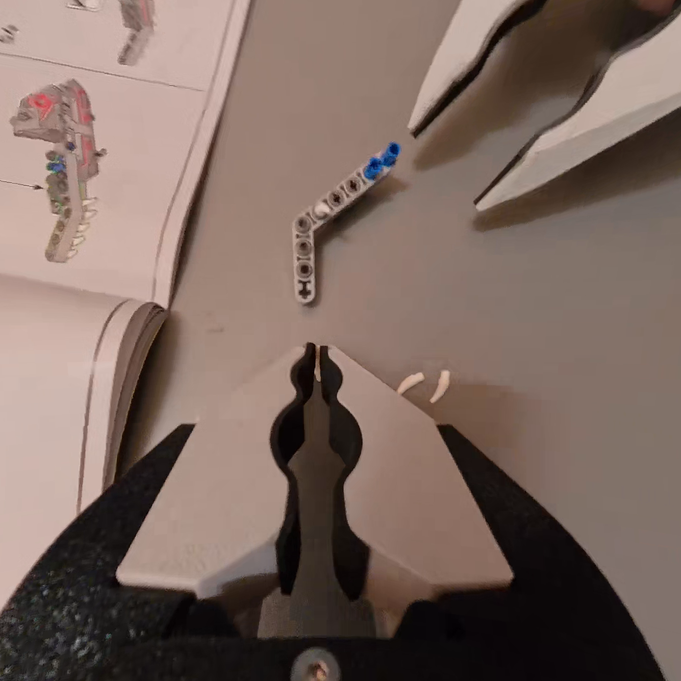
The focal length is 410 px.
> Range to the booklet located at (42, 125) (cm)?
approximately 17.5 centimetres
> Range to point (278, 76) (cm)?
approximately 19.4 centimetres
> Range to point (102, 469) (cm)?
approximately 12.3 centimetres
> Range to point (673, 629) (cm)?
approximately 13.7 centimetres
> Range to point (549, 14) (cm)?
approximately 21.3 centimetres
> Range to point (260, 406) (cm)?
approximately 10.1 centimetres
